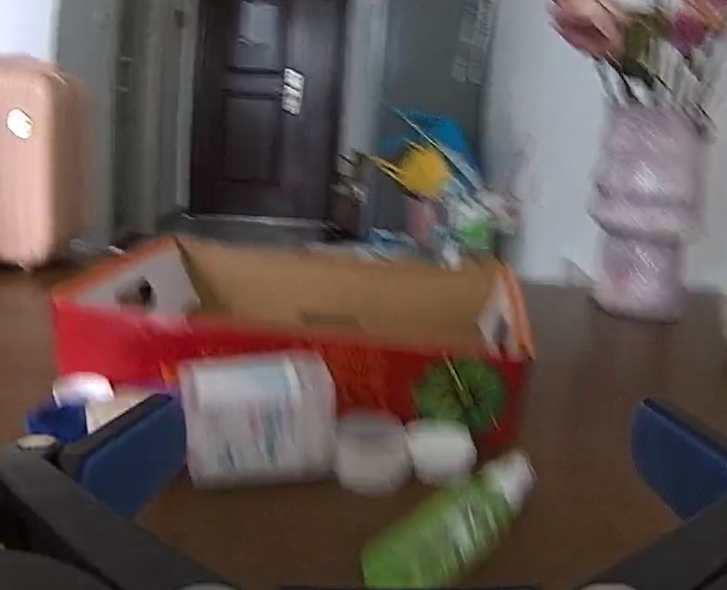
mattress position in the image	Not visible.
true distance the green bottle at pixel (447, 525) to the surface at (260, 447)	117 mm.
the surface at (301, 156) depth	4999 mm.
the surface at (134, 445) depth value	109 mm.
